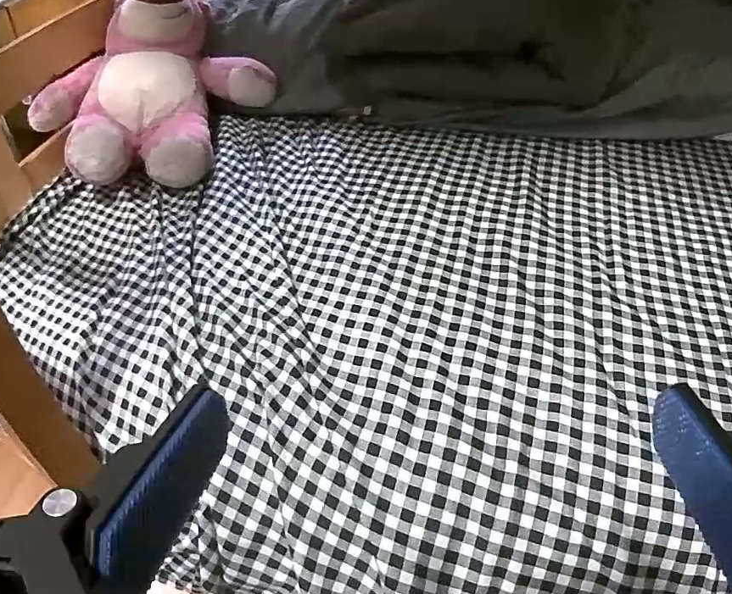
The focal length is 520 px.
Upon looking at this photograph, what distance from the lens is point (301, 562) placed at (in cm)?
29.1

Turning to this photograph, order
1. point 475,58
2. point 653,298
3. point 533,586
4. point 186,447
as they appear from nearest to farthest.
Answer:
point 186,447
point 533,586
point 653,298
point 475,58

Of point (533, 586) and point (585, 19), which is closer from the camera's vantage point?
point (533, 586)

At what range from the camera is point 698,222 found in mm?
411

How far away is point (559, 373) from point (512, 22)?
32.5 cm

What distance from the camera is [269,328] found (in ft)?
1.280

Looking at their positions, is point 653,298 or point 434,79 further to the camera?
point 434,79

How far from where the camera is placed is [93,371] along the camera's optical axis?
382 mm

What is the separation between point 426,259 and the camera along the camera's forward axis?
430mm

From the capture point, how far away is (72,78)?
0.559m

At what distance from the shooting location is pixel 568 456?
0.288 meters

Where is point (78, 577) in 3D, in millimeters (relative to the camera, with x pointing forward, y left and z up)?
(61, 45, -43)

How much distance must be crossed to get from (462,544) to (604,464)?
9.7cm

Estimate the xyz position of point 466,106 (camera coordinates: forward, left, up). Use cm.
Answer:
(54.6, -11.0, 21.4)

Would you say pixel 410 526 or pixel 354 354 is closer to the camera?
pixel 410 526

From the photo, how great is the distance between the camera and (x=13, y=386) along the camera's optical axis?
274mm

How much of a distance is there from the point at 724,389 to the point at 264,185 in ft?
1.500

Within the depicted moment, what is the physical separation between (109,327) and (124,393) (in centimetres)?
7.3

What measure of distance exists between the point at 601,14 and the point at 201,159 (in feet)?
1.544

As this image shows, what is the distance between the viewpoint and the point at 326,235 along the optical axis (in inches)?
18.37

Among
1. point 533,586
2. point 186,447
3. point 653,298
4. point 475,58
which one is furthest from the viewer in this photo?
point 475,58

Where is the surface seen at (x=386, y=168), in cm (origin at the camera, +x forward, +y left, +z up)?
(53.6, -2.0, 13.6)

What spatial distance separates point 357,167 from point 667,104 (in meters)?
0.366
